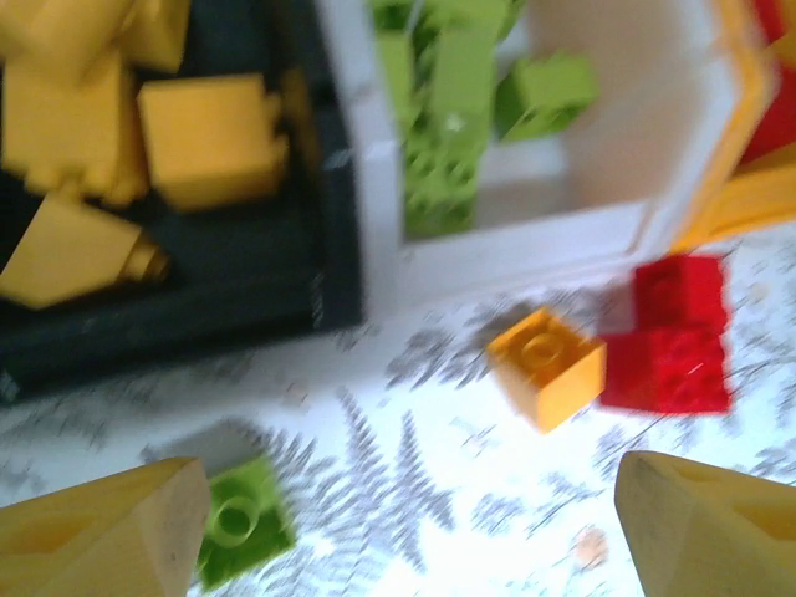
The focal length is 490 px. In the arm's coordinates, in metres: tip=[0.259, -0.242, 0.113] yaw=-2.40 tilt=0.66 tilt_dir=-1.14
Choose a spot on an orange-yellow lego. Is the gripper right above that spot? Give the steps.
Orange-yellow lego: pixel (549, 367)
Spot straight below the gripper: (352, 432)
Offset right in the image ≈ 0.070 m
Offset up in the image ≈ 0.023 m
Image right, in the arm's axes = (cos(yaw), sin(yaw)) = (cos(-2.40), sin(-2.40)) = (-0.737, -0.675)
Image up, in the arm's axes = (-sin(yaw), cos(yaw)) = (0.675, -0.737)
Move = offset right · image right + offset up · image up = 0.070 · (-0.737, -0.675) + 0.023 · (0.675, -0.737) = (-0.036, -0.064) m
Target = tip + move = (0.259, -0.242) + (-0.036, -0.064) = (0.223, -0.306) m
Length of the move = √((-0.036)² + (-0.064)²) = 0.073 m
Lined up (within 0.02 m)? 0.073 ≥ 0.02, so no
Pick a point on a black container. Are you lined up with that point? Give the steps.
Black container: pixel (241, 280)
Spot straight below the gripper: (352, 432)
Offset right in the image ≈ -0.038 m
Offset up in the image ≈ 0.049 m
Image right, in the arm's axes = (cos(yaw), sin(yaw)) = (cos(-2.40), sin(-2.40)) = (-0.737, -0.675)
Image up, in the arm's axes = (-sin(yaw), cos(yaw)) = (0.675, -0.737)
Move = offset right · image right + offset up · image up = -0.038 · (-0.737, -0.675) + 0.049 · (0.675, -0.737) = (0.061, -0.010) m
Target = tip + move = (0.259, -0.242) + (0.061, -0.010) = (0.320, -0.252) m
Length of the move = √(0.061² + (-0.010)²) = 0.062 m
Lined up (within 0.02 m)? 0.062 ≥ 0.02, so no
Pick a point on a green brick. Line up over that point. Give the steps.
Green brick: pixel (542, 93)
Spot straight below the gripper: (352, 432)
Offset right in the image ≈ 0.068 m
Offset up in the image ≈ 0.126 m
Image right, in the arm's axes = (cos(yaw), sin(yaw)) = (cos(-2.40), sin(-2.40)) = (-0.737, -0.675)
Image up, in the arm's axes = (-sin(yaw), cos(yaw)) = (0.675, -0.737)
Move = offset right · image right + offset up · image up = 0.068 · (-0.737, -0.675) + 0.126 · (0.675, -0.737) = (0.035, -0.139) m
Target = tip + move = (0.259, -0.242) + (0.035, -0.139) = (0.294, -0.381) m
Length of the move = √(0.035² + (-0.139)²) = 0.143 m
Lined up already (within 0.02 m)? 0.143 ≥ 0.02, so no
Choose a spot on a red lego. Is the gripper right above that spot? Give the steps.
Red lego: pixel (662, 370)
Spot straight below the gripper: (352, 432)
Offset right in the image ≈ 0.107 m
Offset up in the image ≈ 0.021 m
Image right, in the arm's axes = (cos(yaw), sin(yaw)) = (cos(-2.40), sin(-2.40)) = (-0.737, -0.675)
Image up, in the arm's axes = (-sin(yaw), cos(yaw)) = (0.675, -0.737)
Move = offset right · image right + offset up · image up = 0.107 · (-0.737, -0.675) + 0.021 · (0.675, -0.737) = (-0.065, -0.088) m
Target = tip + move = (0.259, -0.242) + (-0.065, -0.088) = (0.194, -0.330) m
Length of the move = √((-0.065)² + (-0.088)²) = 0.109 m
Lined up (within 0.02 m)? 0.109 ≥ 0.02, so no
